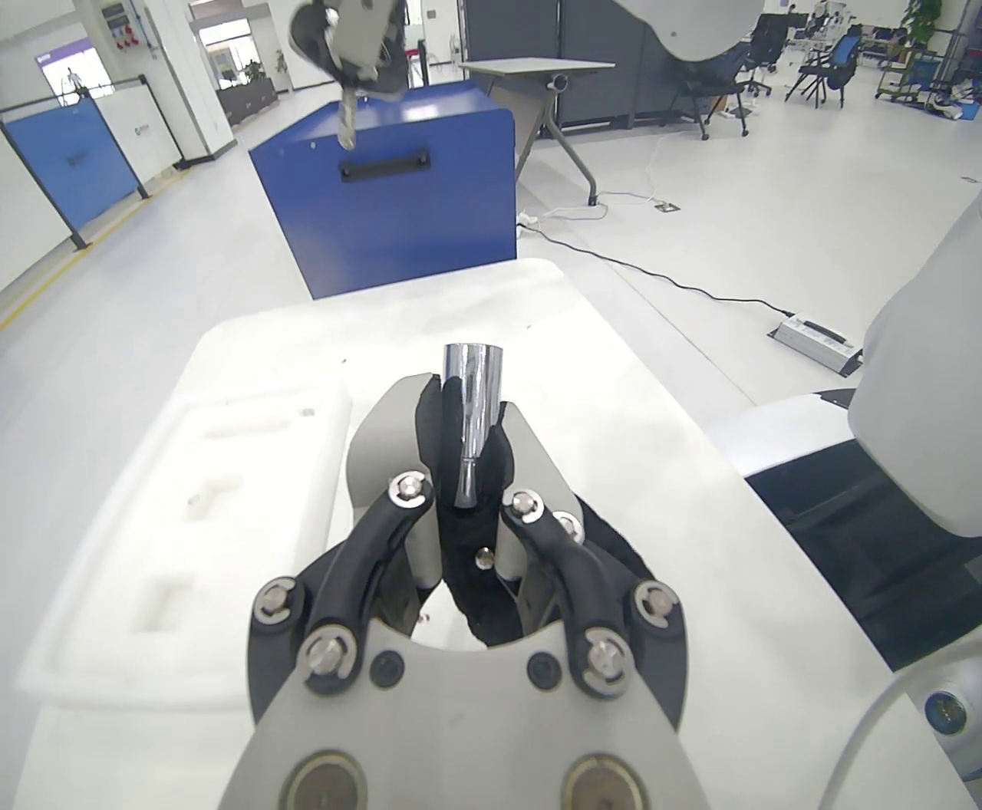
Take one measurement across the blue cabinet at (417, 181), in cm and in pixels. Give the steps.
True size: about 40.0 cm
Edge pixels: (274, 211), (513, 162)
Size in the image = sqrt((513 - 274)^2 + (211 - 162)^2) = 244 px
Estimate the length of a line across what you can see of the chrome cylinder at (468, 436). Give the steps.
True size: about 5.0 cm
Edge pixels: (465, 508), (474, 344)
Size in the image = sqrt((474 - 465)^2 + (508 - 344)^2) = 164 px
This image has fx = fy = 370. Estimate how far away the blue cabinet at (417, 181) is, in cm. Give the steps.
Depth = focal length * true size / size in the image = 370 * 40.0 / 244 = 60.7 cm
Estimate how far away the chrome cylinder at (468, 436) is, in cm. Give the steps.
Depth = focal length * true size / size in the image = 370 * 5.0 / 164 = 11.3 cm
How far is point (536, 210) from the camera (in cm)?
240.1
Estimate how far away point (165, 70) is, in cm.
398.4
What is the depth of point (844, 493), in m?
0.566
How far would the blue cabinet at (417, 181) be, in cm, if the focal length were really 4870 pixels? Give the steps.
Depth = focal length * true size / size in the image = 4870 * 40.0 / 244 = 798.4 cm
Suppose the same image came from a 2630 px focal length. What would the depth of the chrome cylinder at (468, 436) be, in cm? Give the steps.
Depth = focal length * true size / size in the image = 2630 * 5.0 / 164 = 80.2 cm
